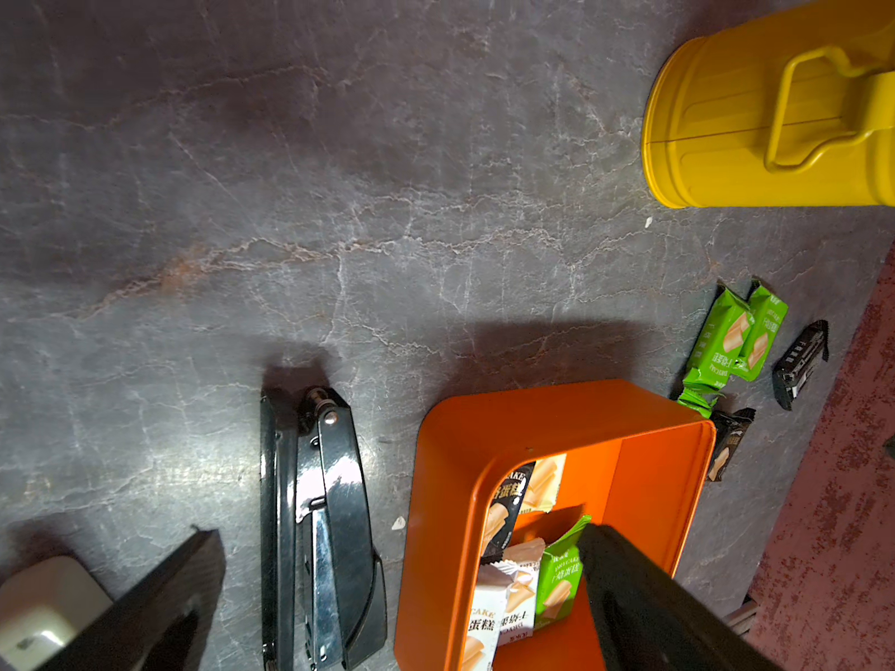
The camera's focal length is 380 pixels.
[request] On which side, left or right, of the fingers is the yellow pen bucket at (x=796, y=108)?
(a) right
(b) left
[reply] (a)
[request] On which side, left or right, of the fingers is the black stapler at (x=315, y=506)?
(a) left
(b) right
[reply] (a)
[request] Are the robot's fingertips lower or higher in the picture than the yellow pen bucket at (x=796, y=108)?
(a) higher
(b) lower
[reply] (b)
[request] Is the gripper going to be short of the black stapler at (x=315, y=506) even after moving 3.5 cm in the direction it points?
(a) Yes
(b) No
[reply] (a)
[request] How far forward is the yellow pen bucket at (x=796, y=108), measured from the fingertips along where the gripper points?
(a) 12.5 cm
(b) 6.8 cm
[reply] (a)
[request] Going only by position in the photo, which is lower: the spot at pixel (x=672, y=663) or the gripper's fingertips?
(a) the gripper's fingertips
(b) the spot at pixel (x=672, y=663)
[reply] (b)
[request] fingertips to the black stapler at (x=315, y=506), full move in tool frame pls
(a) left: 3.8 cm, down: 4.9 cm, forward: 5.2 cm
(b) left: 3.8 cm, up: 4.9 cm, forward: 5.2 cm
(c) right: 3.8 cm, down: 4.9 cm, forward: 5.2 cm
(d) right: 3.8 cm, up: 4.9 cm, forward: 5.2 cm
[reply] (a)
